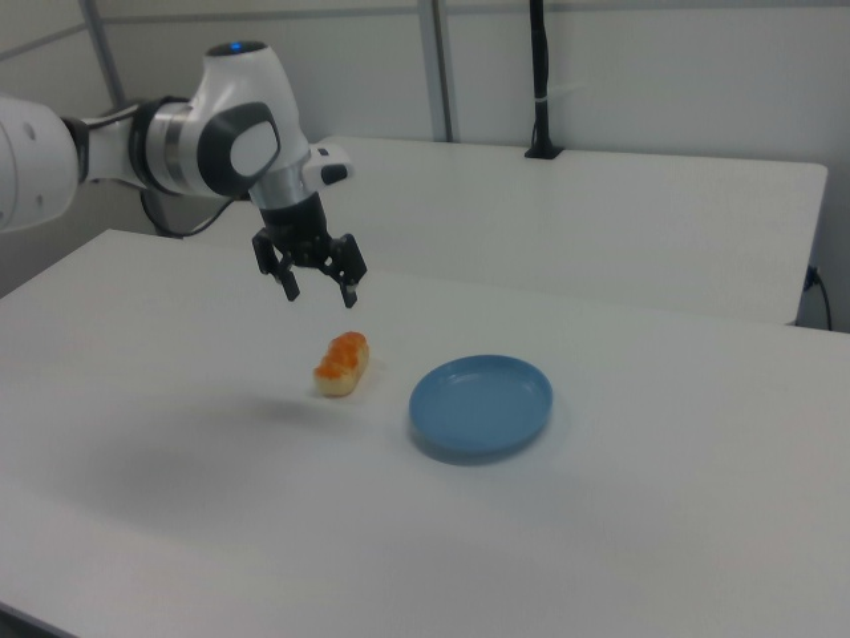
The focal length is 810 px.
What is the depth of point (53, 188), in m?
0.66
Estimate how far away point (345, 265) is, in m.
1.01
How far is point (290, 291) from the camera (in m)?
1.09
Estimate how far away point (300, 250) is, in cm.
102.8
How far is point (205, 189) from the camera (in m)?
0.85
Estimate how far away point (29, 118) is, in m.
0.64
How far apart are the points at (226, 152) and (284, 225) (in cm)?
16.4
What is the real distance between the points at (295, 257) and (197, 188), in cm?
21.2
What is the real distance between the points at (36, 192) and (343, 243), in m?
0.41
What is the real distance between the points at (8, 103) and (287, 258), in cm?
43.3
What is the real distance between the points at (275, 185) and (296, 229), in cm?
6.6
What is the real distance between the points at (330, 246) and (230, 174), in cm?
20.2
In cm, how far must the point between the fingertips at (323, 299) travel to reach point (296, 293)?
4.5
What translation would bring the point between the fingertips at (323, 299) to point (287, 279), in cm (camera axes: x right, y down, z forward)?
-4.8, -2.7, -0.3
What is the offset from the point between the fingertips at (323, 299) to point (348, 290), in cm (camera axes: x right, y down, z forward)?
3.8, -1.1, -4.3
